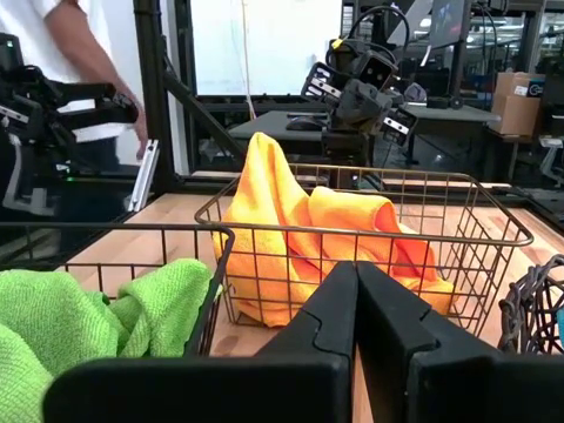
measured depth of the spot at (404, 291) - 0.081 metres.
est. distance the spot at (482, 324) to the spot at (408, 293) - 0.344 metres.
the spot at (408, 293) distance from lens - 0.080 metres.
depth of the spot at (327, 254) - 0.362 metres.
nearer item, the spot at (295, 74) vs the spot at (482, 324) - The spot at (482, 324).
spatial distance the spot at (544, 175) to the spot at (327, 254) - 3.480 metres.
